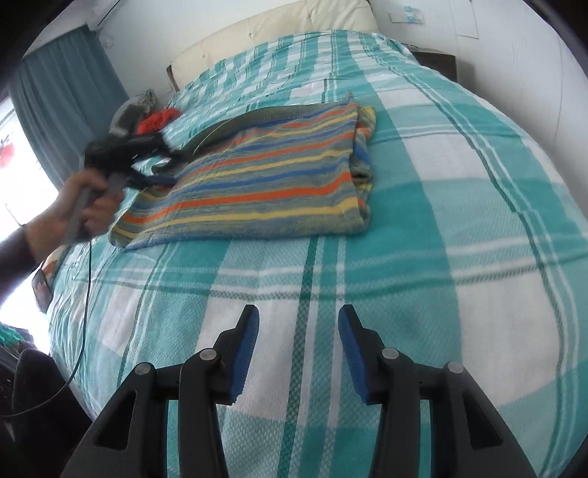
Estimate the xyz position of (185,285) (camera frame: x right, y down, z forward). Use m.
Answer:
(-0.098, 0.029, 0.181)

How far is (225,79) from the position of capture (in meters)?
1.06

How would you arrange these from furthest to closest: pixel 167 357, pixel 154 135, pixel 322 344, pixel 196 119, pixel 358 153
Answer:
1. pixel 196 119
2. pixel 154 135
3. pixel 358 153
4. pixel 167 357
5. pixel 322 344

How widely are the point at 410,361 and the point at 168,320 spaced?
179 millimetres

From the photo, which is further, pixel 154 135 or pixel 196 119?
pixel 196 119

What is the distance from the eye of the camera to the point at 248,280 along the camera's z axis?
16.5cm

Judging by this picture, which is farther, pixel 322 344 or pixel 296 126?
pixel 296 126

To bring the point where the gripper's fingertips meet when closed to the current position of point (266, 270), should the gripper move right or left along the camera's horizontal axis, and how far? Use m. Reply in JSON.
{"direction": "left", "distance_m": 0.023}

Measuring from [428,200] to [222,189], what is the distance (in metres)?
0.21

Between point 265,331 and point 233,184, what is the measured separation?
0.17 meters

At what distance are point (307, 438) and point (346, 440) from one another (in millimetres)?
20

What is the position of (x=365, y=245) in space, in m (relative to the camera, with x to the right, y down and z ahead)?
(0.045, -0.005, 0.145)

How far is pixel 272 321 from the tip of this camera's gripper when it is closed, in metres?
0.02

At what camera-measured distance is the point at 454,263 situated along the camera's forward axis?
115 millimetres

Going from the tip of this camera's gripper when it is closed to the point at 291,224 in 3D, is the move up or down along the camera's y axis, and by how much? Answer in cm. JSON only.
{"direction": "up", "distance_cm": 5.9}

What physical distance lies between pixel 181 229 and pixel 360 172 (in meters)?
0.19

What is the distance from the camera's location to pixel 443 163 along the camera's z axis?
15.9cm

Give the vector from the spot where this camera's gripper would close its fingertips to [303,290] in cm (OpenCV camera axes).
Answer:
(0.3, -1.3, 1.4)

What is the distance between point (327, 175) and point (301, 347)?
14.2cm

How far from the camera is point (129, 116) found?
20.9 centimetres

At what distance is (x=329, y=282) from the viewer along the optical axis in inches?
5.52

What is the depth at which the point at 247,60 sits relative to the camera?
1.01 meters

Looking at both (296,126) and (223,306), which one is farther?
(296,126)

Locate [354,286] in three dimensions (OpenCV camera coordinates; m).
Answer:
(0.034, 0.020, 0.132)

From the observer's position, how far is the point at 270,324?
0.14 m

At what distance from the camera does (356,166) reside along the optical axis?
0.608 ft

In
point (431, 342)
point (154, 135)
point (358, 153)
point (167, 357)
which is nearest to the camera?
point (431, 342)
